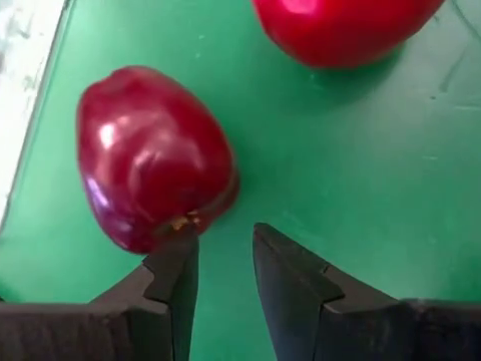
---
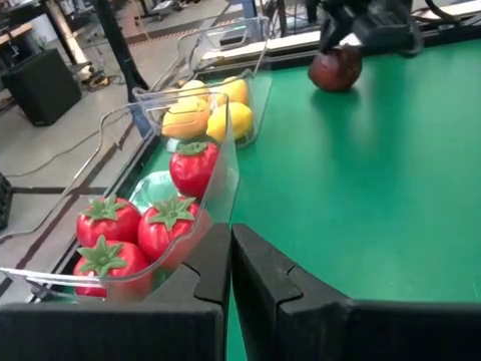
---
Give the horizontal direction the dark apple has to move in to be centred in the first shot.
right

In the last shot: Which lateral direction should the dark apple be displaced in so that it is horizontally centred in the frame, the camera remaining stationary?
left

